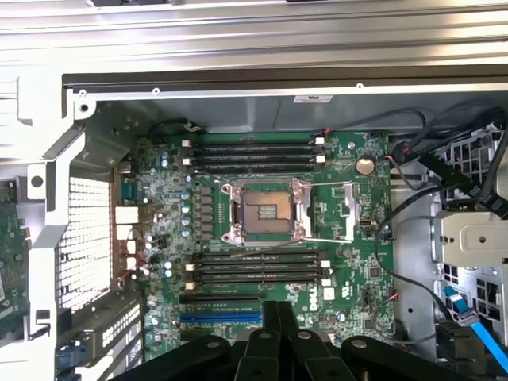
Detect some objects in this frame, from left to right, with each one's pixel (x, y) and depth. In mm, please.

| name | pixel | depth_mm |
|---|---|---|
| black RAM slot | [208, 147] | 358 |
| green circuit board | [211, 211] | 355 |
| black RAM slot | [240, 298] | 350 |
| blue expansion slot | [247, 316] | 347 |
| black RAM slot | [261, 267] | 354 |
| black RAM slot | [284, 252] | 354 |
| black RAM slot | [309, 167] | 358 |
| black RAM slot | [311, 259] | 352 |
| black cable | [403, 176] | 331 |
| black cable | [409, 110] | 269 |
| black cable | [440, 303] | 331 |
| black cable | [440, 117] | 262 |
| black cable | [488, 182] | 272 |
| blue cable | [489, 342] | 242 |
| black cable | [498, 115] | 276 |

